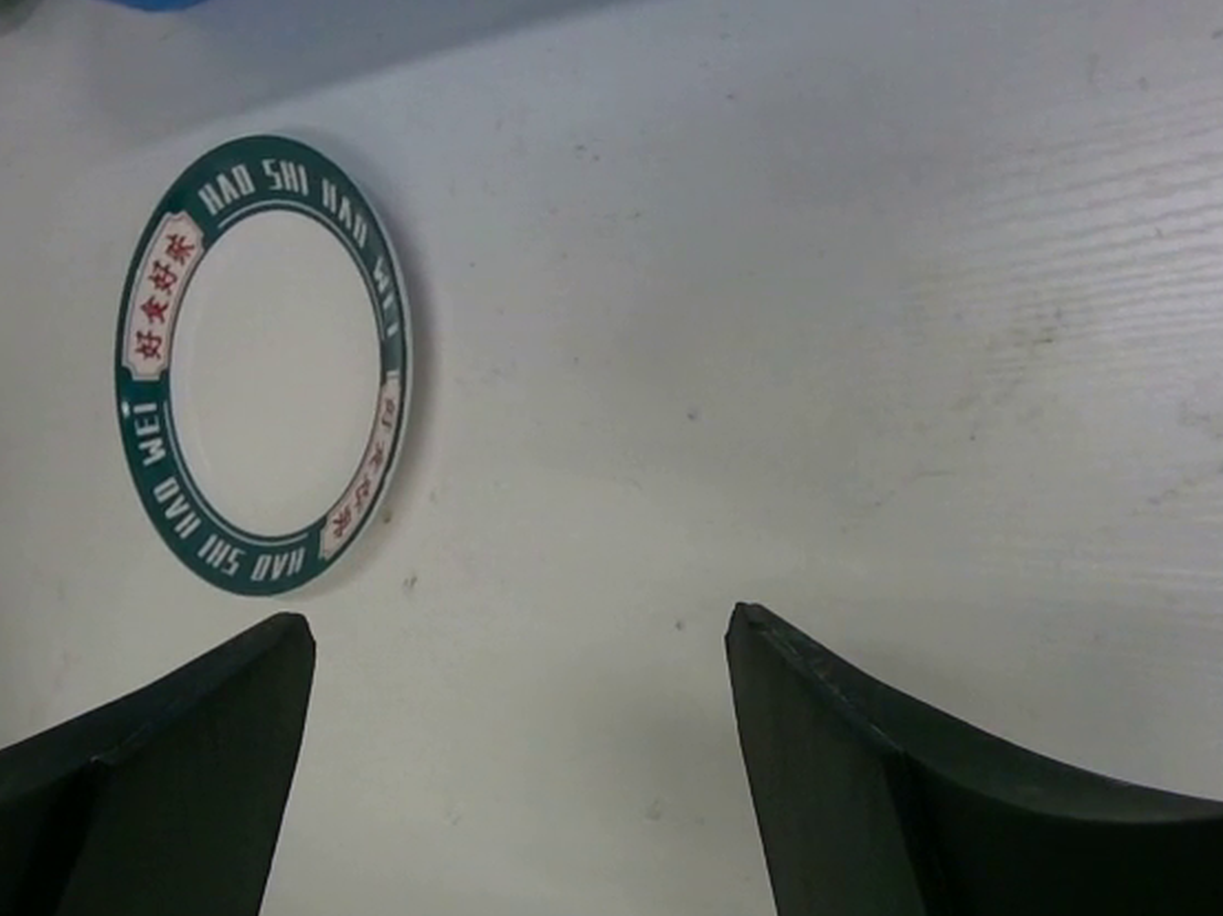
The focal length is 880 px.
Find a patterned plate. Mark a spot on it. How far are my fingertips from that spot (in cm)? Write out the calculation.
Where the fingertips would meet: pixel (519, 627), depth ≈ 14.9 cm
Patterned plate: pixel (263, 374), depth ≈ 35.8 cm
Ahead = object depth − fingertip depth = 35.8 − 14.9 = 20.9 cm
Right of the fingertips ≈ -11.2 cm
Down from the fingertips ≈ -7.7 cm
Total distance = √(ahead² + right² + down²) = √(20.9² + (-11.2)² + (-7.7)²) = 24.9 cm
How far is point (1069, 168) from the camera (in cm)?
20.0
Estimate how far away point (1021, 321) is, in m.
0.208
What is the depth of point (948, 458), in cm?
21.8
